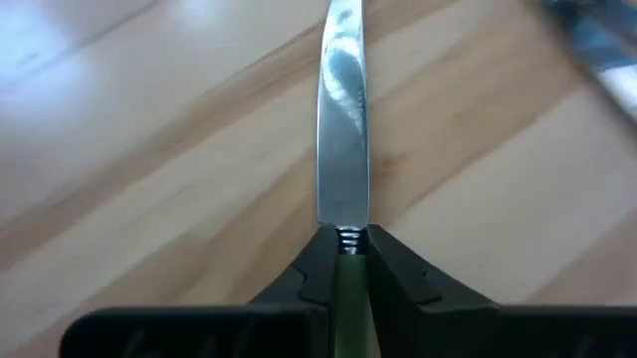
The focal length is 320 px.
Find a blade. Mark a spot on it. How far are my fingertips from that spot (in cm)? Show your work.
Where the fingertips would meet: at (351, 238), depth ≈ 11.0 cm
Blade: at (341, 140), depth ≈ 11.6 cm
Ahead = object depth − fingertip depth = 11.6 − 11.0 = 0.6 cm
Right of the fingertips ≈ -0.3 cm
Down from the fingertips ≈ -3.4 cm
Distance = √(ahead² + right² + down²) = √(0.6² + (-0.3)² + (-3.4)²) = 3.5 cm
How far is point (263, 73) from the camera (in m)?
0.129
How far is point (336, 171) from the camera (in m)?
0.114
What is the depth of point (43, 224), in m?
0.120
